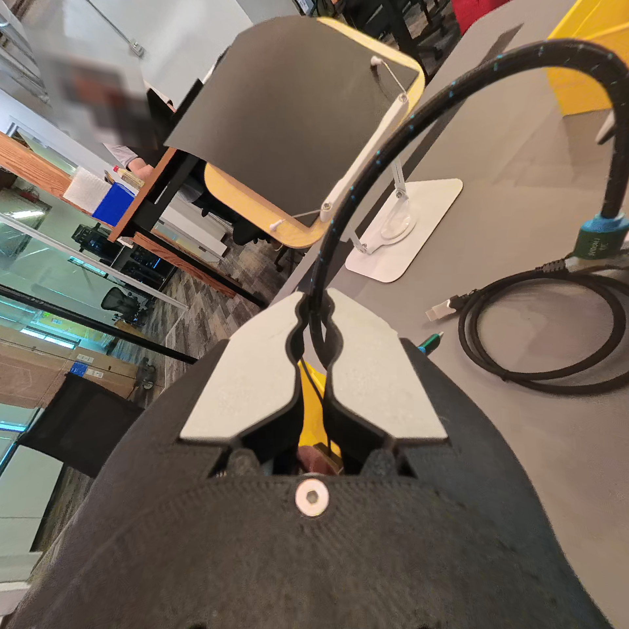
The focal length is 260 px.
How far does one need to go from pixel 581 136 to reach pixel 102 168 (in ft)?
13.579

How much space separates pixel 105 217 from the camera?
1.368 m

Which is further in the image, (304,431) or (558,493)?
(304,431)

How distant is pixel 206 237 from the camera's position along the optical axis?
3826 millimetres

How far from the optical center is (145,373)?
11.769ft

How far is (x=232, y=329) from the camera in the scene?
2.582 meters

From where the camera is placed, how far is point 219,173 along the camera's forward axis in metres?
0.437

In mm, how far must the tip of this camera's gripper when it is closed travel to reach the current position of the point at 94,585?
120

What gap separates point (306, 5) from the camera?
7.594ft

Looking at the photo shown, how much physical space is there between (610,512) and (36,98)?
187.55 inches

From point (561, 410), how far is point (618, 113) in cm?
24.7

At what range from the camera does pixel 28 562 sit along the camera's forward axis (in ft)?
10.673

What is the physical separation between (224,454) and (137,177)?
2.128 m

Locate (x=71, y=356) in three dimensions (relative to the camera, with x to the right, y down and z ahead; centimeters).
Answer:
(-280.9, 48.4, 305.5)

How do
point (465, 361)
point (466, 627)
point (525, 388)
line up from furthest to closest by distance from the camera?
point (465, 361), point (525, 388), point (466, 627)

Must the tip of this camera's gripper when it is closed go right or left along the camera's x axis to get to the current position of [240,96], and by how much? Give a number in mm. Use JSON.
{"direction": "left", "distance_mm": 126}

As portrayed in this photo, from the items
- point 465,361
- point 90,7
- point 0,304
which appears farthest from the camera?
point 0,304

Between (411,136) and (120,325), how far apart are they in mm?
5120

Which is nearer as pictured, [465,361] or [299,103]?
[465,361]

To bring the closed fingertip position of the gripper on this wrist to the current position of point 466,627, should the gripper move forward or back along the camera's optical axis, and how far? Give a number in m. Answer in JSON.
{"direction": "back", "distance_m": 0.107}

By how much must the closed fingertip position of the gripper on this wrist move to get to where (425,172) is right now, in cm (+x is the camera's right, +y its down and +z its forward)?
(23.2, -28.6, 40.9)

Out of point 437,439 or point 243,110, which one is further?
point 243,110

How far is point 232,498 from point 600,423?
32.4 centimetres

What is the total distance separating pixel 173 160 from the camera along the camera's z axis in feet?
4.753

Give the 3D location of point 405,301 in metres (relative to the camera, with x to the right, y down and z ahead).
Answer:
(0.149, -0.021, 0.435)

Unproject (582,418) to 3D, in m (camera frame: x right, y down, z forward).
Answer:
(0.241, 0.094, 0.237)

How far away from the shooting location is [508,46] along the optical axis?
554mm
